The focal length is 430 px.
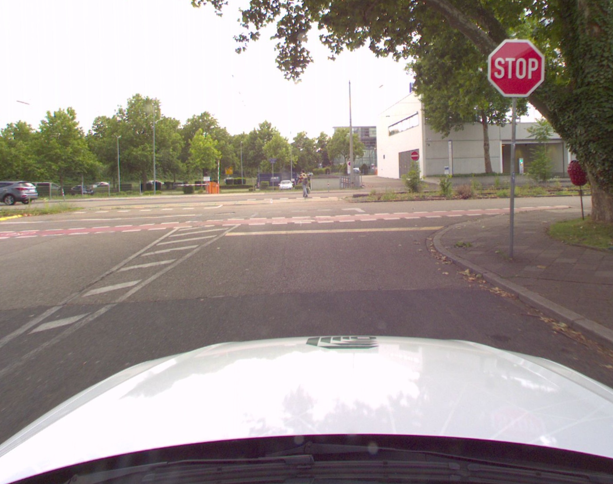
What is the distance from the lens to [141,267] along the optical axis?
7.43m

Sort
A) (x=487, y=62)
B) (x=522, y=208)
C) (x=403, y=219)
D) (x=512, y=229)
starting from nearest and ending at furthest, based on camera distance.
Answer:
(x=487, y=62)
(x=512, y=229)
(x=403, y=219)
(x=522, y=208)

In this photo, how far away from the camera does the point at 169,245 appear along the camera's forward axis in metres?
9.60

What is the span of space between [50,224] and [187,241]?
9.14 metres

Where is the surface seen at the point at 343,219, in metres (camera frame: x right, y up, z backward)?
(1.26, 0.73, -13.85)

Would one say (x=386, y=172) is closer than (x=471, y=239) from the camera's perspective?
No

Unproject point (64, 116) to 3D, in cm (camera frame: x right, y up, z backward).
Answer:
(-3652, 1899, -6583)

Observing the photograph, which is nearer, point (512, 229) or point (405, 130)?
point (512, 229)

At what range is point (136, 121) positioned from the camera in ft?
240

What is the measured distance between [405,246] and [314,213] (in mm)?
7496

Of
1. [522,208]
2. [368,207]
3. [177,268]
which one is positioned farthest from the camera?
[368,207]

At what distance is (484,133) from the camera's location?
38.2 meters

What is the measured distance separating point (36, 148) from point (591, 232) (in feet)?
241

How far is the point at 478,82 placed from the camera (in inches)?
446

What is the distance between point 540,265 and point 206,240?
6950 mm

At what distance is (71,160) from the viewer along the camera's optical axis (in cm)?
6684

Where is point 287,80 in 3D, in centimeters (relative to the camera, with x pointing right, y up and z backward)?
(-53, 488, -1261)

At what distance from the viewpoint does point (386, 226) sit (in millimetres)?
11930

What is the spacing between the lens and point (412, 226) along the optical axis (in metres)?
11.8

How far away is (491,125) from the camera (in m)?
43.7

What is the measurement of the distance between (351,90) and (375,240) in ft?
101

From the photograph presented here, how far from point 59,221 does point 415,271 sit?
49.7ft

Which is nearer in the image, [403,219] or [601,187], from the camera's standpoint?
[601,187]
